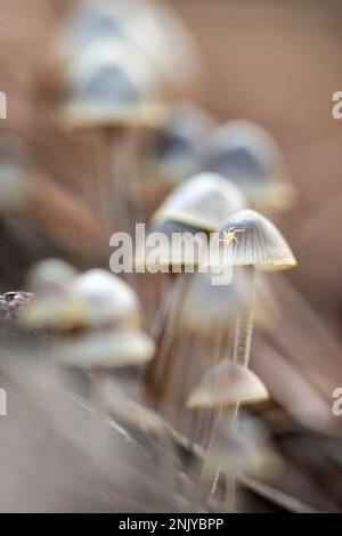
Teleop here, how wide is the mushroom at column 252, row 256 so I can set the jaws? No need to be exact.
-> 1 cm.
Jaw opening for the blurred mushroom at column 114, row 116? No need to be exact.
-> 2 cm.
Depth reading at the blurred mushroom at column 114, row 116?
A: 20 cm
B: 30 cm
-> B
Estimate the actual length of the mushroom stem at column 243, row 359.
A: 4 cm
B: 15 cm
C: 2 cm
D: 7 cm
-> A
